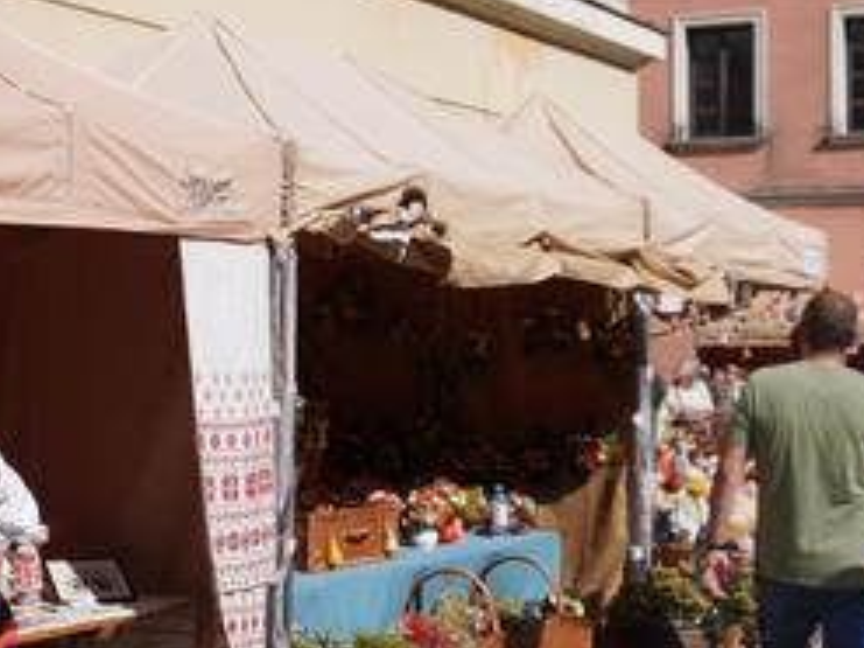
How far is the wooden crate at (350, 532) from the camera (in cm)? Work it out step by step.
Endpoints: (301, 541), (399, 524)
Real span: about 38.6 cm
Span in the image = sqrt((399 - 301)^2 + (541 - 524)^2) = 99 px
Focal length: about 1880 px
Distance = focal length * real span / span in the image = 1880 * 38.6 / 99 = 733.0 cm
